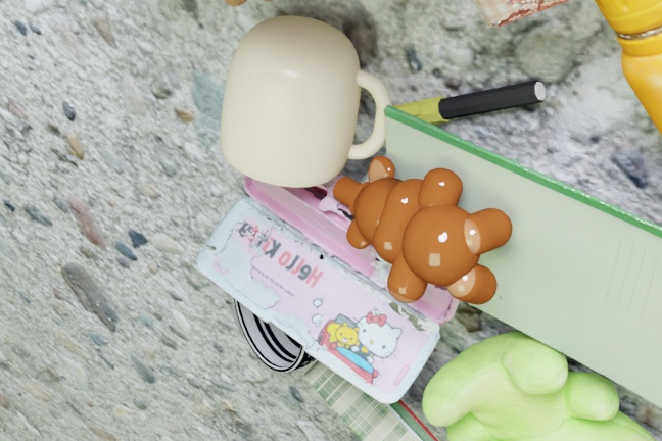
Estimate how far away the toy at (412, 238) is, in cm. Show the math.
Edges: (347, 230), (512, 229)
Actual size parallel to the image plane: about 11.3 cm
Size in pixels = sqrt((512 - 347)^2 + (230 - 229)^2) = 165 px
Focal length: about 940 px
Depth = focal length * actual size / size in pixels = 940 * 11.3 / 165 = 64.4 cm
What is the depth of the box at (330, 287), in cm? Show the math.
Edges: (219, 223), (424, 365)
Actual size parallel to the image plane: about 19.4 cm
Size in pixels = sqrt((424 - 219)^2 + (365 - 223)^2) = 249 px
Depth = focal length * actual size / size in pixels = 940 * 19.4 / 249 = 73.2 cm
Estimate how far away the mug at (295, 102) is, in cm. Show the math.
Edges: (300, 16), (300, 188)
Actual size parallel to the image plane: about 12.1 cm
Size in pixels = 188 - 16 = 172 px
Depth = focal length * actual size / size in pixels = 940 * 12.1 / 172 = 66.1 cm
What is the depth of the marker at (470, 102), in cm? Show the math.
Edges: (405, 112), (546, 88)
Actual size parallel to the image plane: about 9.8 cm
Size in pixels = sqrt((546 - 405)^2 + (112 - 88)^2) = 143 px
Depth = focal length * actual size / size in pixels = 940 * 9.8 / 143 = 64.4 cm
